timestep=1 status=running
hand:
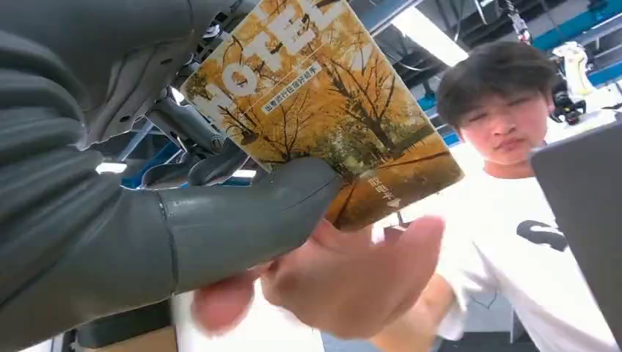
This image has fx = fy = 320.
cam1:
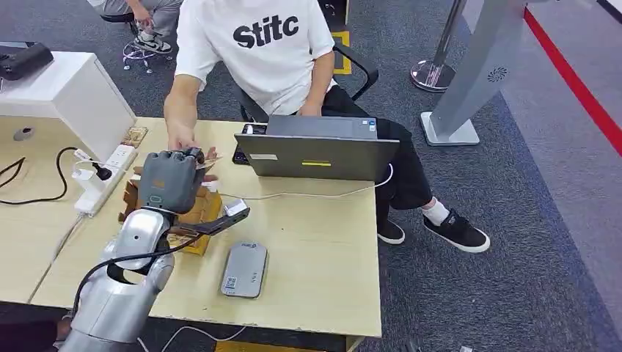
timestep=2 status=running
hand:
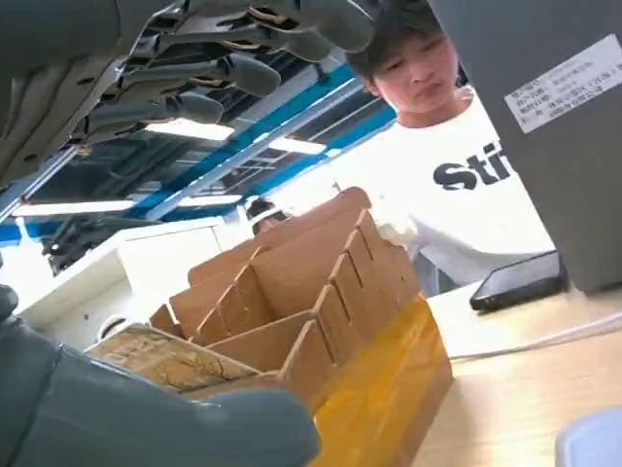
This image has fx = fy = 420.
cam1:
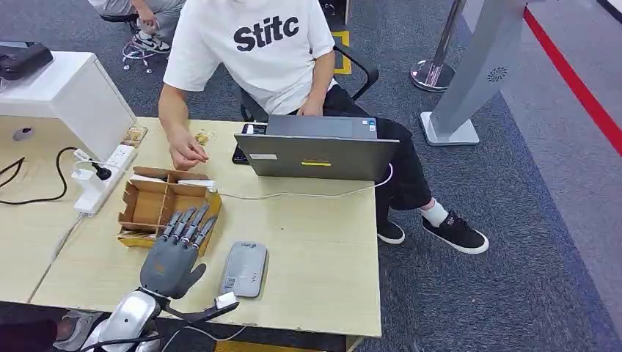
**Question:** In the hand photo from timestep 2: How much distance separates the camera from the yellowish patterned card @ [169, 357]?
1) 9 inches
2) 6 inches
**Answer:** 2

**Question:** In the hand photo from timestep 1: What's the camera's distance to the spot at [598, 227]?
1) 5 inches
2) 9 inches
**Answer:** 1

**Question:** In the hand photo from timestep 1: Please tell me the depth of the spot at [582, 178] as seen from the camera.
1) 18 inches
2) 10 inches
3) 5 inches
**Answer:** 3

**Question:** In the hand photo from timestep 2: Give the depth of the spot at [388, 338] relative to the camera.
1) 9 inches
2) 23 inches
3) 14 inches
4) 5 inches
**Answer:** 1

